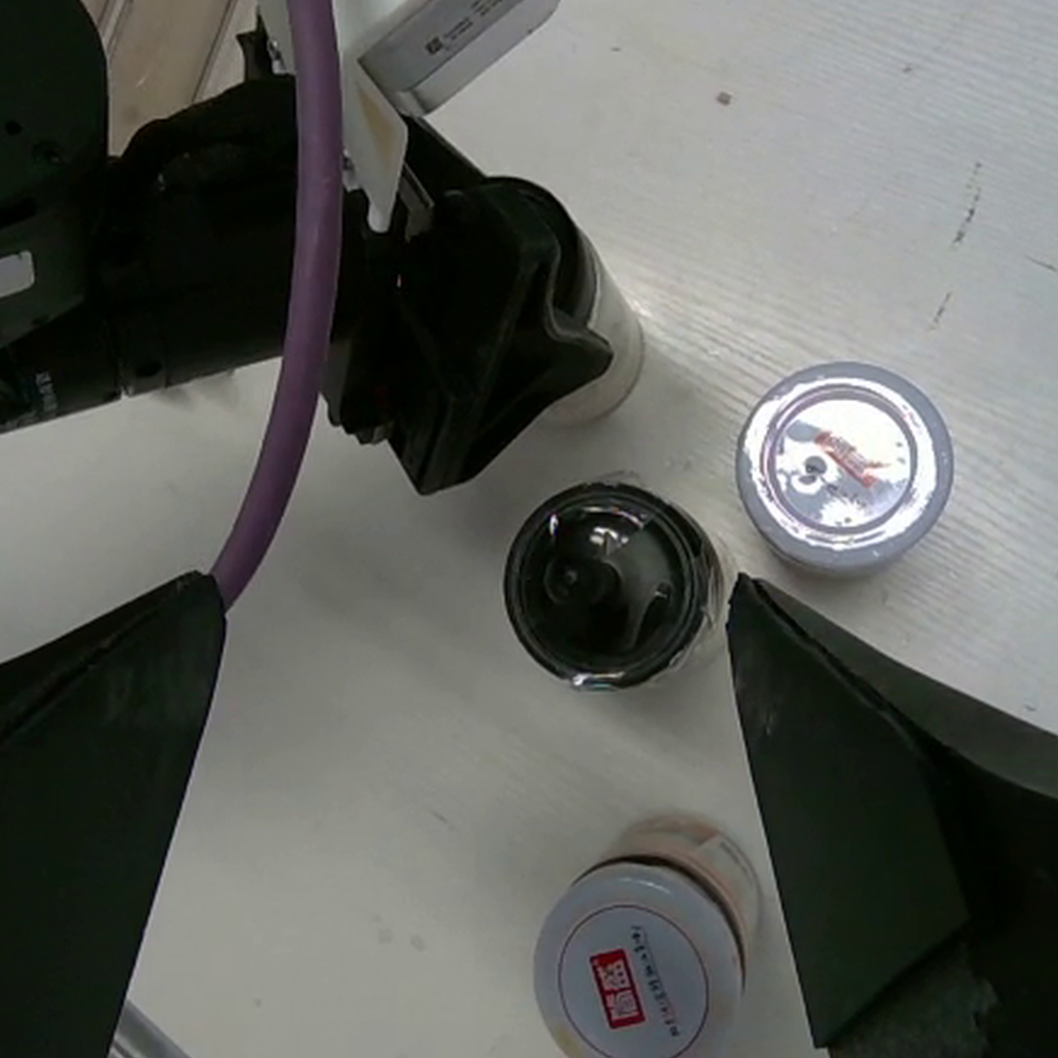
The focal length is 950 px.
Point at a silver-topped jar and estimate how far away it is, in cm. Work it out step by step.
Pixel: (845, 447)
Edge pixels: (762, 534), (926, 397)
Size in the image = √((926 - 762)² + (534 - 397)²) = 214 px
Actual size ≈ 6.1 cm
Depth = focal length · actual size / size in the image = 950 · 6.1 / 214 = 27.1 cm
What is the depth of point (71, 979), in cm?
10.1
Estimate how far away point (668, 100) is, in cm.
41.0
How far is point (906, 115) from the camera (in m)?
0.378
